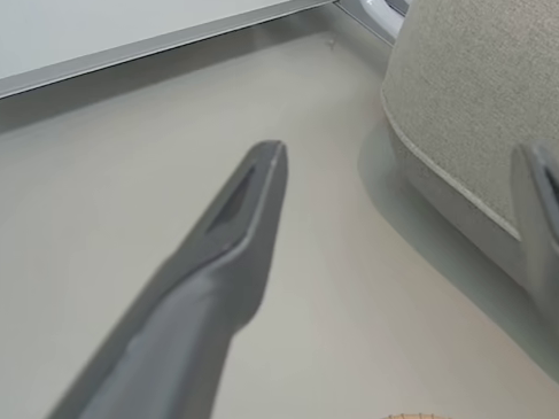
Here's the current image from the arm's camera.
How far does point (486, 121) lie from the point of view of this shot?
=> Estimated at 38.7 centimeters.
what is distance of point (75, 180) to the camera
=> Point (75, 180) sits about 54.7 centimeters away.
Is it the case that point (360, 88) is closer to the camera than point (424, 408)? True or false?
=> false
Give the depth of point (497, 203) relative to the camera.
=> Roughly 41.5 centimeters from the viewpoint.
I need the actual distance from point (75, 180) to point (360, 88), not the on-screen one.
=> I'd say 33.3 centimeters.
How far is point (486, 121) located from point (380, 189)?
=> About 20.1 centimeters apart.
Please report the distance between the lens and point (380, 189).
=> 57.8 centimeters from the camera.
How far is point (336, 152) from where the picture was taken?
=> About 60.5 centimeters.
